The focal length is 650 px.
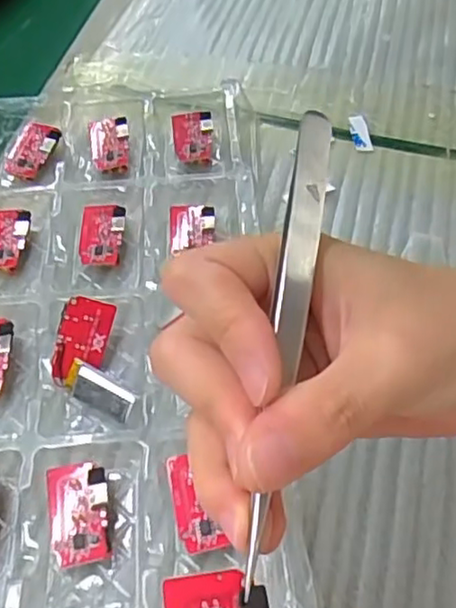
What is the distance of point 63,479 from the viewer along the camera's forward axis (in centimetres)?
24.9

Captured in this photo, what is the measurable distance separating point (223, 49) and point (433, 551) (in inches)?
12.15

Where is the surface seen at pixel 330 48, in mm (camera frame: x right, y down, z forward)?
(65, -164, 407)

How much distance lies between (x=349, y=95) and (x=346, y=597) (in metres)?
0.272

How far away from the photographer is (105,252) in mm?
308

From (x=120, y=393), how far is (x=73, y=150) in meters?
0.153

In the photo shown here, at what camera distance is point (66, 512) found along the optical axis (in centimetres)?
24.4

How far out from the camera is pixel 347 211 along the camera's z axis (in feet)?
1.106

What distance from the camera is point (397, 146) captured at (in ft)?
1.198

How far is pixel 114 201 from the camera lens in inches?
12.89

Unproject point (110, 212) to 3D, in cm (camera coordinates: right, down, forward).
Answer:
(-5.8, -4.6, 31.9)

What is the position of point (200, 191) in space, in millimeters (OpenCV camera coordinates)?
(-14, -59, 335)

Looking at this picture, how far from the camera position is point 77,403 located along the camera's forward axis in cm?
27.3

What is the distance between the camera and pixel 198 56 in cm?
40.2

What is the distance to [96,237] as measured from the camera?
1.028ft

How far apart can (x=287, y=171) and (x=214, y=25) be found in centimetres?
14.3

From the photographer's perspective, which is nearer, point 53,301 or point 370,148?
point 53,301

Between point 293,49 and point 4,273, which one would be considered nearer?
point 4,273

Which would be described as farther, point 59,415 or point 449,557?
point 59,415

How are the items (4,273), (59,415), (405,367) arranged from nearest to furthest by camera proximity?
(405,367)
(59,415)
(4,273)

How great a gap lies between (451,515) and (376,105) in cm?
23.5

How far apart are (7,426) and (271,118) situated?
0.728ft

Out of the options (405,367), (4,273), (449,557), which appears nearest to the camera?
(405,367)
